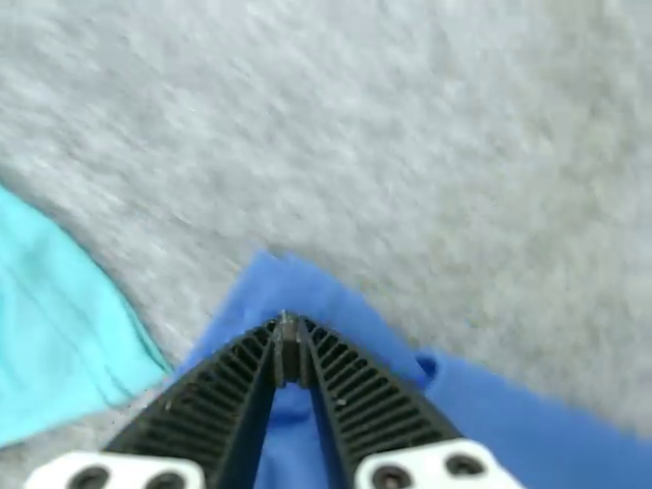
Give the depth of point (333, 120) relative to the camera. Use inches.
I'd say 5.2 in.
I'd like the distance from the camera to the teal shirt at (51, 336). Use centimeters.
Somewhere near 13.4 cm.
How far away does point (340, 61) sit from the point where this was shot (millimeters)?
Estimated at 130 mm.
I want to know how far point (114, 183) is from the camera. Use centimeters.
13.2 cm from the camera.
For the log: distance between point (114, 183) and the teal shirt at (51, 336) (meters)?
Close to 0.048 m.
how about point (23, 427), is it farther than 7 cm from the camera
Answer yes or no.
Yes
